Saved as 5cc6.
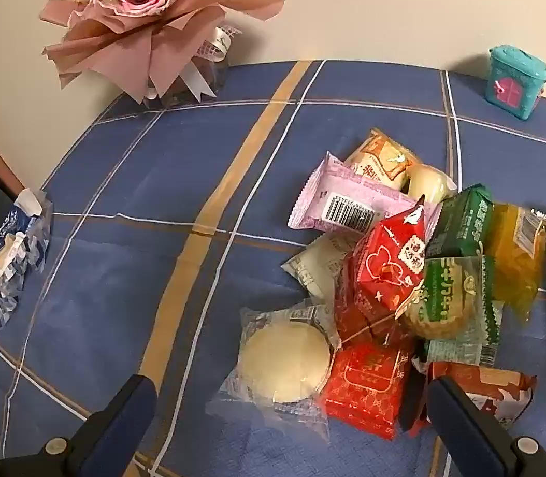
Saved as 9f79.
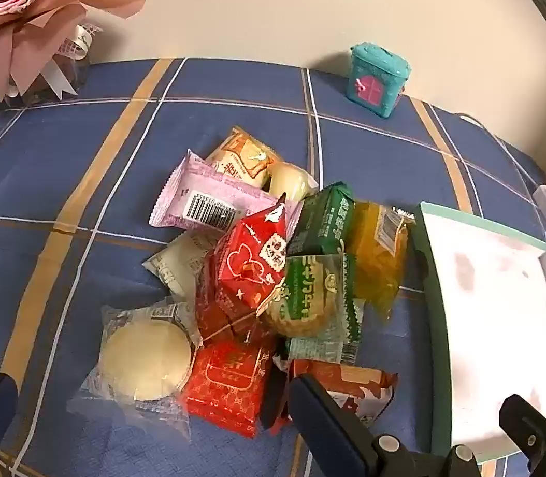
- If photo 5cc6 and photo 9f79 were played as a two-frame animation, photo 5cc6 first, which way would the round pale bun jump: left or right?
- left
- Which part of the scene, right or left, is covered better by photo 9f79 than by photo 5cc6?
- right
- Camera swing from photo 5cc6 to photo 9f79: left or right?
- right
